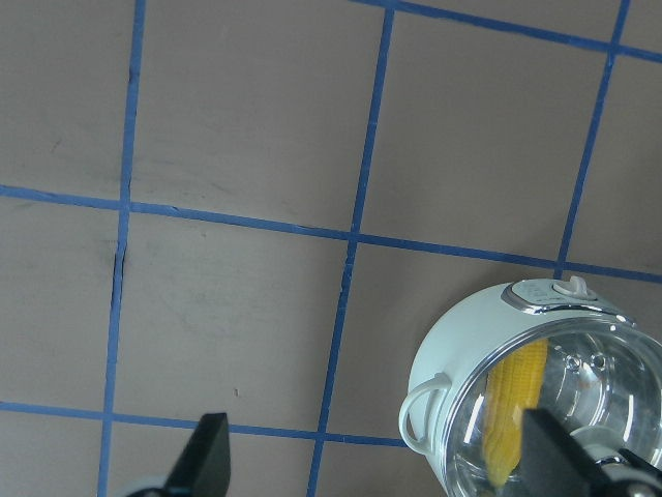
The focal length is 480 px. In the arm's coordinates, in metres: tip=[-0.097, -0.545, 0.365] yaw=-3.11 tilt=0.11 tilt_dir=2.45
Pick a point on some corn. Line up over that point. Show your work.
Corn: at (515, 378)
Where the gripper would land: (317, 244)
Gap right in the image ≈ 0.186 m
Gap up in the image ≈ -0.122 m
Image right, in the arm's axes = (cos(yaw), sin(yaw)) = (cos(-3.11), sin(-3.11)) = (-1.000, -0.032)
Image up, in the arm's axes = (-sin(yaw), cos(yaw)) = (0.032, -1.000)
Move = gap right × image right + gap up × image up = 0.186 × (-1.000, -0.032) + (-0.122) × (0.032, -1.000) = (-0.190, 0.116) m
Target = tip + move = (-0.097, -0.545) + (-0.190, 0.116) = (-0.287, -0.429) m
Length of the move = √((-0.190)² + 0.116²) = 0.223 m
Already lined up (within 0.02 m)? 0.223 ≥ 0.02, so no
